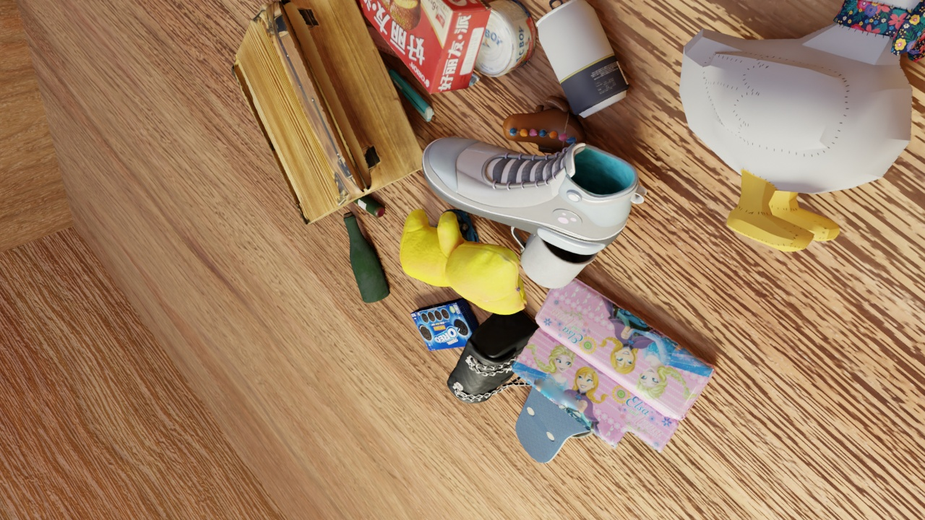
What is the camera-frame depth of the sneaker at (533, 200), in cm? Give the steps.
Edge pixels: (430, 142), (628, 218)
Physical size parallel to the image plane ≈ 23.8 cm
Apparent size = √((628 − 430)² + (218 − 142)²) = 212 px
Focal length ≈ 660 px
Depth = focal length × physical size ÷ apparent size = 660 × 23.8 ÷ 212 = 74.1 cm
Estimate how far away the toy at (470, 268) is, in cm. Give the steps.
Edge pixels: (401, 238), (525, 294)
Physical size parallel to the image plane ≈ 19.1 cm
Apparent size = √((525 − 401)² + (294 − 238)²) = 136 px
Depth = focal length × physical size ÷ apparent size = 660 × 19.1 ÷ 136 = 92.7 cm
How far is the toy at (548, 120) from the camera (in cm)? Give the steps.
Edge pixels: (504, 137), (569, 107)
Physical size parallel to the image plane ≈ 8.3 cm
Apparent size = √((569 − 504)² + (137 − 107)²) = 72 px
Depth = focal length × physical size ÷ apparent size = 660 × 8.3 ÷ 72 = 76.1 cm
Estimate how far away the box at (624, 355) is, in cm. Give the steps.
Edge pixels: (535, 316), (684, 416)
Physical size parallel to the image plane ≈ 23.1 cm
Apparent size = √((684 − 535)² + (416 − 316)²) = 179 px
Depth = focal length × physical size ÷ apparent size = 660 × 23.1 ÷ 179 = 85.2 cm
